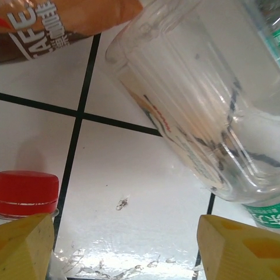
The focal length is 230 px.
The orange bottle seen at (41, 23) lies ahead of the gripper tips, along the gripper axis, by three centimetres.
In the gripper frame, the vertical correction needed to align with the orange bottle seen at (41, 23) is seven centimetres up.
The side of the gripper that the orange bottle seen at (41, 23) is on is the left.
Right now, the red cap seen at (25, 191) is five centimetres from the gripper tips.
